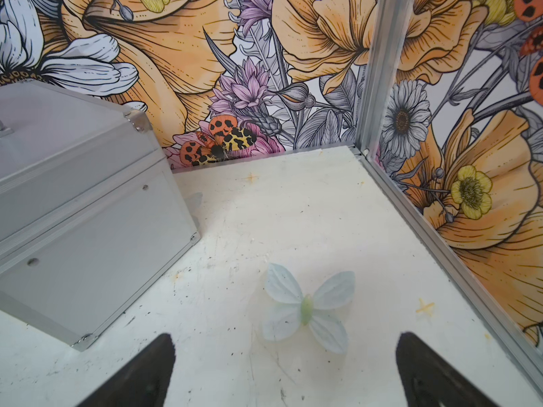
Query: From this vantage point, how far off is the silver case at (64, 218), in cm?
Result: 19 cm.
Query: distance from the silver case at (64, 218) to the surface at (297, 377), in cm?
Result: Around 23 cm.
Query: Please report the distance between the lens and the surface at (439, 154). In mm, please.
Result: It's about 330 mm away.
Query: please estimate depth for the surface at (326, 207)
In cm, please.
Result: Close to 34 cm.
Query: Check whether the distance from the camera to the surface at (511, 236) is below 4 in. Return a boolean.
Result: False
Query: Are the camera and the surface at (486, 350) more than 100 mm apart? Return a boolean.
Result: True
